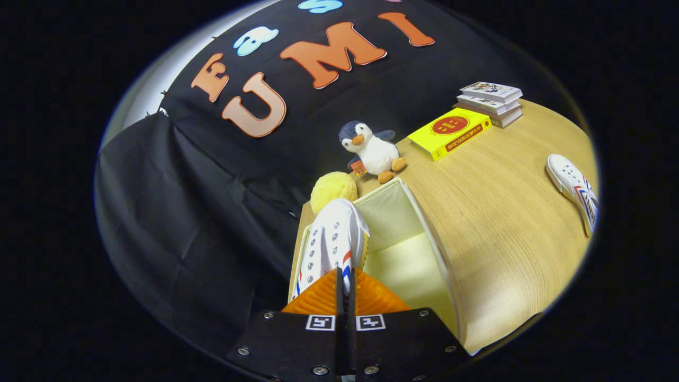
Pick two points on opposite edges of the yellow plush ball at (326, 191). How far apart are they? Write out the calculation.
True size ~ 15.0 cm
Edges: (310, 198), (355, 181)
Size in the image = sqrt((355 - 310)**2 + (198 - 181)**2) = 48 px
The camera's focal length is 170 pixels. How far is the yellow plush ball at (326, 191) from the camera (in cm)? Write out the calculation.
Depth = focal length * true size / size in the image = 170 * 15.0 / 48 = 53.1 cm
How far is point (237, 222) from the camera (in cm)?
85.2
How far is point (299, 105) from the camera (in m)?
0.63
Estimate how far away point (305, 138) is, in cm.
74.3
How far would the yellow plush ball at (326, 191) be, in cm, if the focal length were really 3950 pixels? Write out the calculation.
Depth = focal length * true size / size in the image = 3950 * 15.0 / 48 = 1234.4 cm
